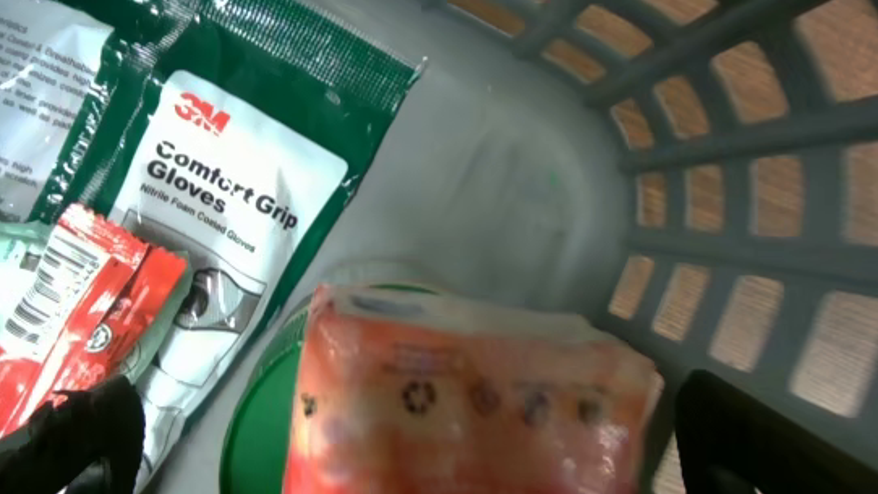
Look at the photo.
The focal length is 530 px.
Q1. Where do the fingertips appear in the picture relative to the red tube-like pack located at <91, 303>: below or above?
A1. Below.

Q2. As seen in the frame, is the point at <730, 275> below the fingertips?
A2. No.

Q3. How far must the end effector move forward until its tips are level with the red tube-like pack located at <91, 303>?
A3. 4.2 cm.

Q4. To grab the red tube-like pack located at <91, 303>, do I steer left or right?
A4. Left.

